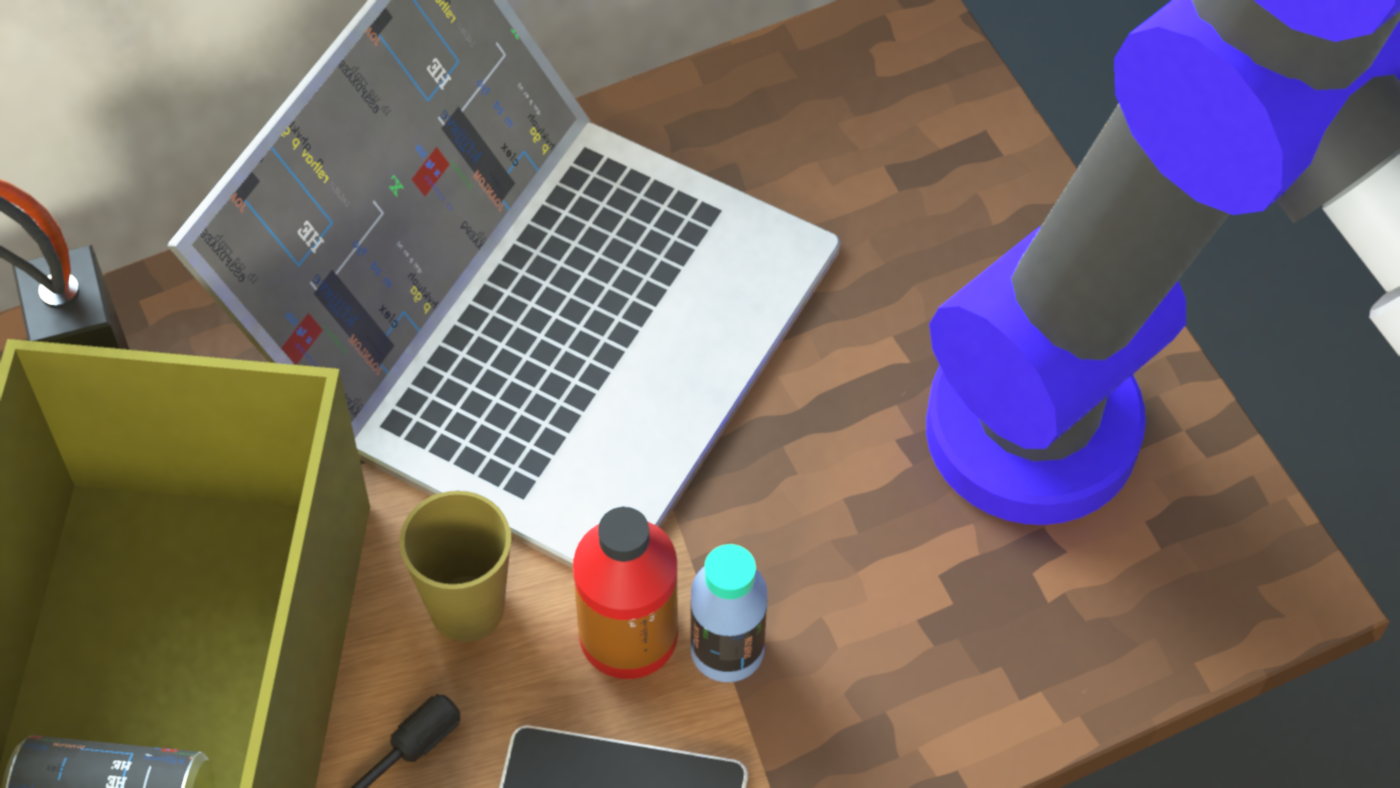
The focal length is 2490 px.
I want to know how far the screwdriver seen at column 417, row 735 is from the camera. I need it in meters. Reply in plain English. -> The depth is 1.51 meters.
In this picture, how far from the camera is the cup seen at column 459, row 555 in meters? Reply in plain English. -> Close to 1.57 meters.
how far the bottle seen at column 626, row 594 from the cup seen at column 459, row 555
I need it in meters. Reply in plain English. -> Estimated: 0.15 meters.
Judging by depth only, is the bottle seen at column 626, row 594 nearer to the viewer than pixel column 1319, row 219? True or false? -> true
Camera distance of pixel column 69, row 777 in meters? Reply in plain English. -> Roughly 1.44 meters from the viewpoint.
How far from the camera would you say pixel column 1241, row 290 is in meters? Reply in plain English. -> I'd say 2.66 meters.
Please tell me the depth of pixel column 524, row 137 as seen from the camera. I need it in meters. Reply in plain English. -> Close to 1.72 meters.
